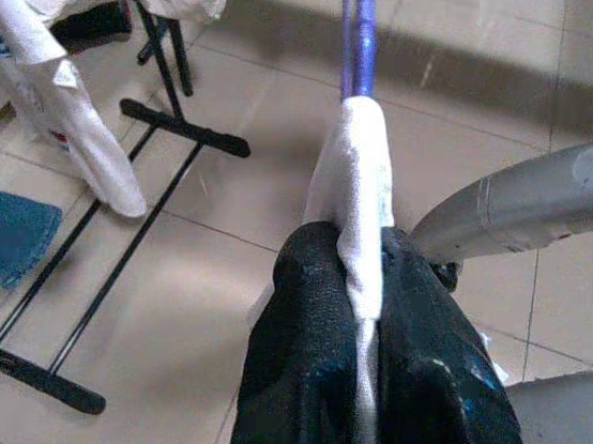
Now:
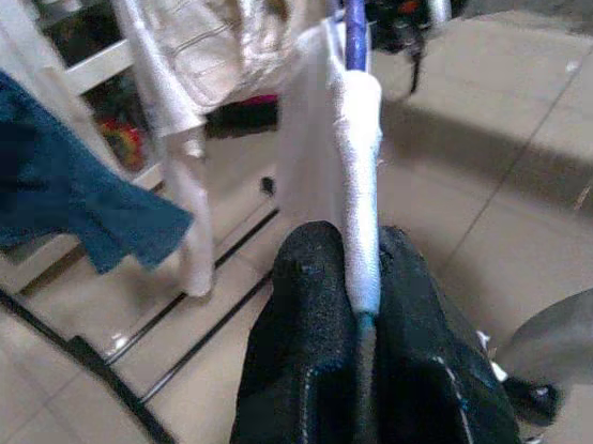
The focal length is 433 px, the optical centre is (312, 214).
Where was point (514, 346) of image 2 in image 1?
[421, 236]
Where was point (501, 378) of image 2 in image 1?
hidden
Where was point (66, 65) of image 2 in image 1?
out of view
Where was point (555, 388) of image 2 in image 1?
[456, 264]
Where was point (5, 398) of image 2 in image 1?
out of view
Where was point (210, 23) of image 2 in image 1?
out of view
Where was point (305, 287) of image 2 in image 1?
on the gripper
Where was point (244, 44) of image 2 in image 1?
out of view
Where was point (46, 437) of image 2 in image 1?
out of view
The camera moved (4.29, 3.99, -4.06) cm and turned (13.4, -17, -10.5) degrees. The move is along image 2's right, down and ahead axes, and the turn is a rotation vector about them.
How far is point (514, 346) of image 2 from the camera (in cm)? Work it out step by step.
Match in image 1: (421, 236)
Lens distortion: small
With the camera's turn undone = (421, 236) rotated by (-13.4, 17, 10.5) degrees = (566, 388)
Parallax in x = 566 - 514 = 52 px
Pixels from centre = 566 - 312 = 254 px
Depth = (focal length · move right - pixels from centre · move ahead) / parallax = (433 · 4.29 - 254 · (-4.06)) / 52 = (1857.57 - (-1031.24)) / 52 = 2888.81 / 52 = 55.6 cm
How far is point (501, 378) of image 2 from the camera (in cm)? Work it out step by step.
Match in image 1: hidden, so can't triangulate
Estimated depth ≈ 58.2 cm
